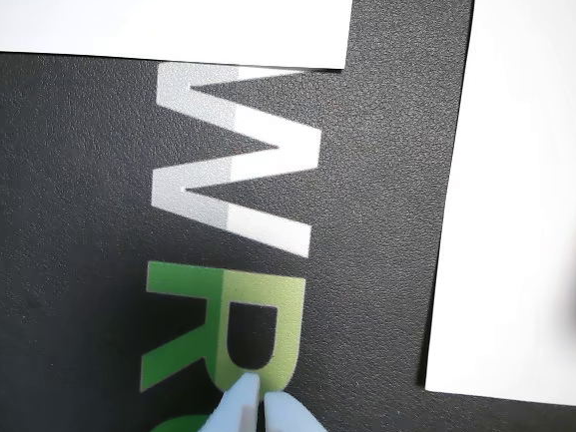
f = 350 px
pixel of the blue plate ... Not in frame.
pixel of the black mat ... x=66, y=173
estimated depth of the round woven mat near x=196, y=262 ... Not in this picture.
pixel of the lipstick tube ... Not in frame.
